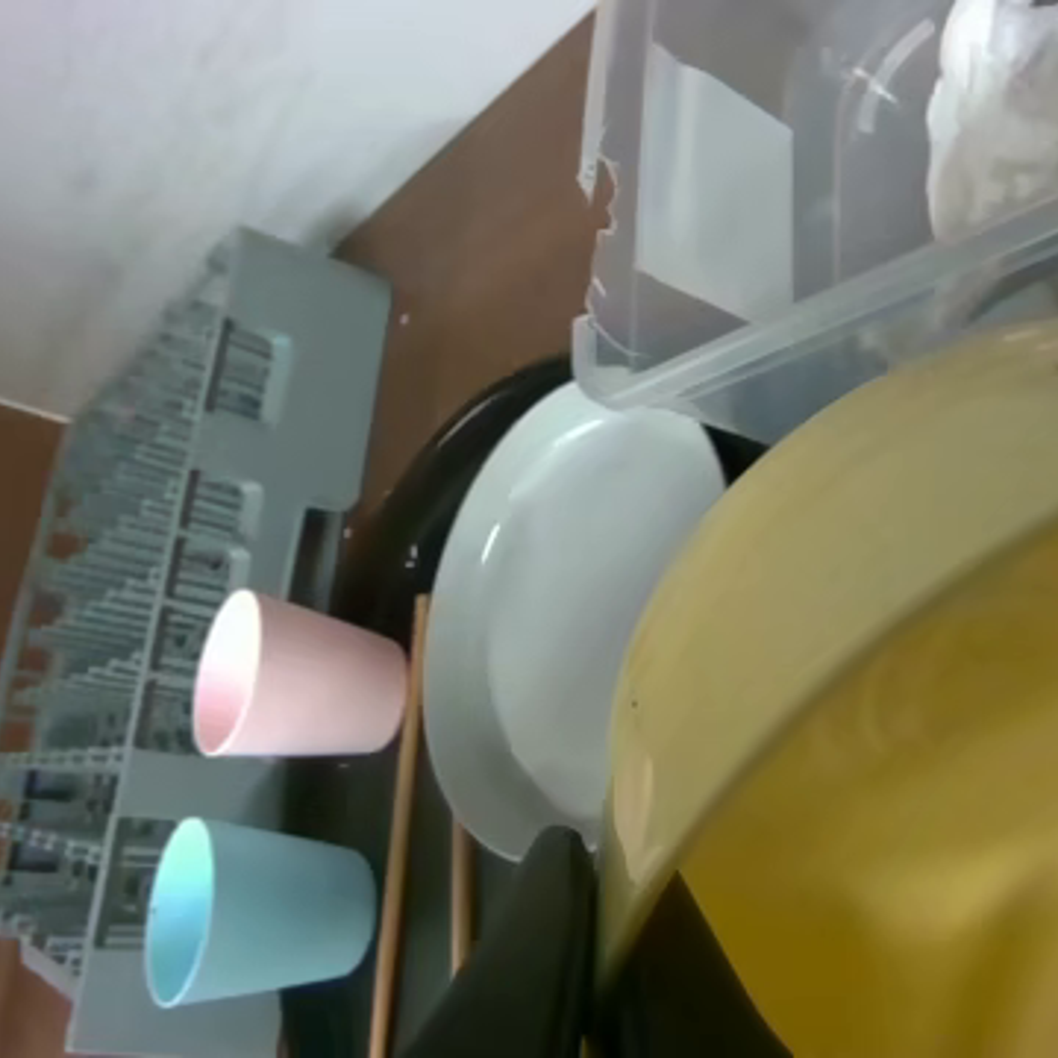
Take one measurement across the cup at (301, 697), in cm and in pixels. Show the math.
Physical size ≈ 6.7 cm
Endpoints: (301, 609), (301, 753)
Apparent size = 753 − 609 = 144 px
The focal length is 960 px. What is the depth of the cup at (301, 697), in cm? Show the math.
Depth = focal length × physical size / apparent size = 960 × 6.7 / 144 = 44.7 cm
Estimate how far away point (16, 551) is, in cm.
107.2
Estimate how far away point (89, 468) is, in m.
0.93
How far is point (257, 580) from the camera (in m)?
0.54
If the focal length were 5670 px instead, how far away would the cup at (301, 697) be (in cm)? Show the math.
Depth = focal length × physical size / apparent size = 5670 × 6.7 / 144 = 263.8 cm
